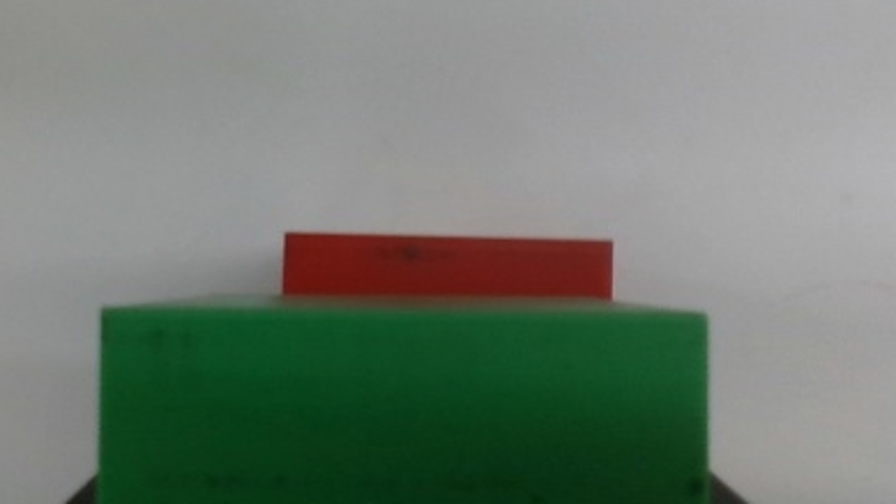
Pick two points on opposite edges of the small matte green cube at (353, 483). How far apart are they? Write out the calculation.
Real size ~ 5.0 cm
Endpoints: (97, 483), (710, 483)
Apparent size = 710 - 97 = 613 px
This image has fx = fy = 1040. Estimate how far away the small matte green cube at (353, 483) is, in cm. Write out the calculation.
Distance from the camera = focal length * real size / apparent size = 1040 * 5.0 / 613 = 8.5 cm
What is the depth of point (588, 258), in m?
0.177
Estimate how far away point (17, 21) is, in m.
0.198
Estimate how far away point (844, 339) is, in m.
0.193
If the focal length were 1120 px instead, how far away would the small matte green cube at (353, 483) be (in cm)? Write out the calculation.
Distance from the camera = focal length * real size / apparent size = 1120 * 5.0 / 613 = 9.1 cm
